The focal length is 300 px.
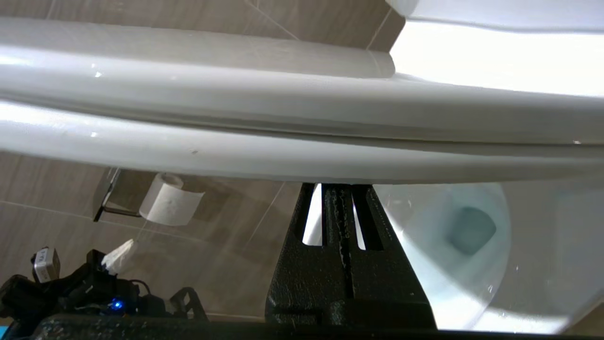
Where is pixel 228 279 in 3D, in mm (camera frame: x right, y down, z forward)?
(-250, 369, 1013)

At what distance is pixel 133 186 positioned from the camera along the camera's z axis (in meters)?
0.74

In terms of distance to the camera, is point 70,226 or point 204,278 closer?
point 70,226

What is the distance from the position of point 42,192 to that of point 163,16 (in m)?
0.47

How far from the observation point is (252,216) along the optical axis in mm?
935

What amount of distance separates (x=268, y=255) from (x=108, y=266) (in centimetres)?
55.4

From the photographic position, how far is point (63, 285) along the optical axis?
50.7cm

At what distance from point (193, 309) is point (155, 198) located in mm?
259

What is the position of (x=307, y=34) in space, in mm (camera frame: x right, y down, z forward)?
(13, -343, 775)

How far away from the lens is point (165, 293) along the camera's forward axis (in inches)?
36.87

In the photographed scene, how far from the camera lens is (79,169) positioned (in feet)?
2.24

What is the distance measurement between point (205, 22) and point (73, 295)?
1.929 feet

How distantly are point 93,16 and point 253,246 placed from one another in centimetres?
72.4

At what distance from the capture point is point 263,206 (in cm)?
93.6

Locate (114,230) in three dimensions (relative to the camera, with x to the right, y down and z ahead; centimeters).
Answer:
(-48.4, 15.7, 77.7)

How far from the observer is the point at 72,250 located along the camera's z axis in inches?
29.71

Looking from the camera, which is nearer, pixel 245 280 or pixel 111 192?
pixel 111 192

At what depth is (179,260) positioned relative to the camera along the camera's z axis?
35.33 inches

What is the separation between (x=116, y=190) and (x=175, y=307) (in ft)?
1.02

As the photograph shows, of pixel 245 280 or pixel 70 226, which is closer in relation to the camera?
pixel 70 226

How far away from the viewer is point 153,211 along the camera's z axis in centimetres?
69.5
